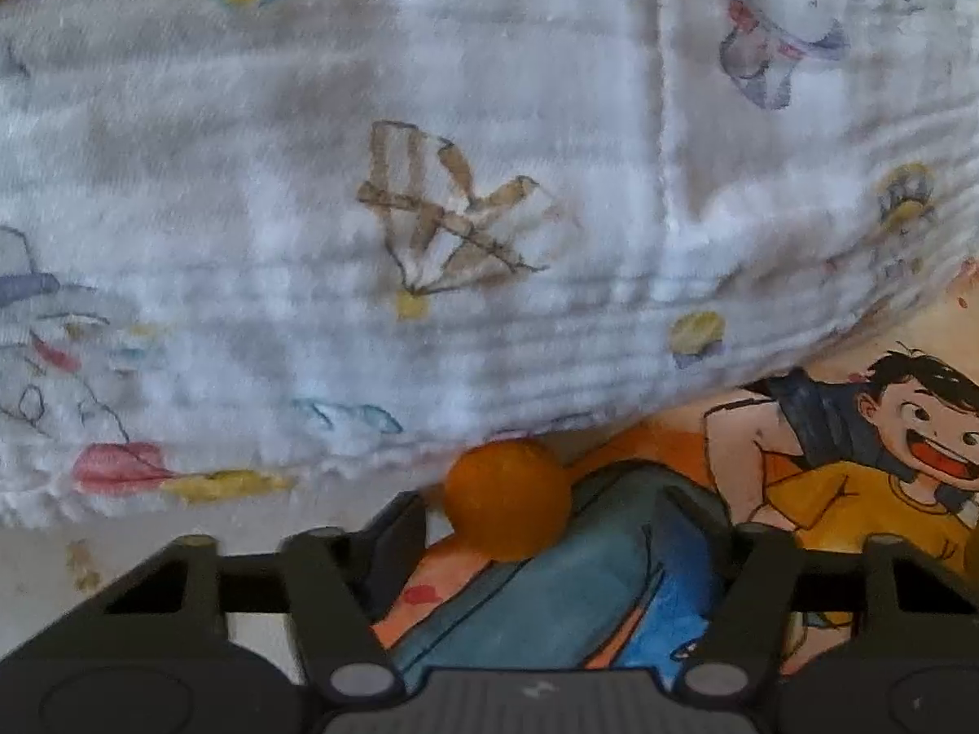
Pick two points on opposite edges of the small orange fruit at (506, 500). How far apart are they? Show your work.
Actual span ≈ 3.2 cm
Opposite edges: (453, 528), (565, 470)
Span in pixels = √((565 - 453)² + (528 - 470)²) = 126 px
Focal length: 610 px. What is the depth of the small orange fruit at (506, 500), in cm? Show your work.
Depth = focal length · actual span / span in pixels = 610 · 3.2 / 126 = 15.5 cm
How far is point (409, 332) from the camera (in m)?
0.11
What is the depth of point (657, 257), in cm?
11.6
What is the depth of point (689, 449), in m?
0.19
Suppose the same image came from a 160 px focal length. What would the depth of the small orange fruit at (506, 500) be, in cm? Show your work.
Depth = focal length · actual span / span in pixels = 160 · 3.2 / 126 = 4.1 cm
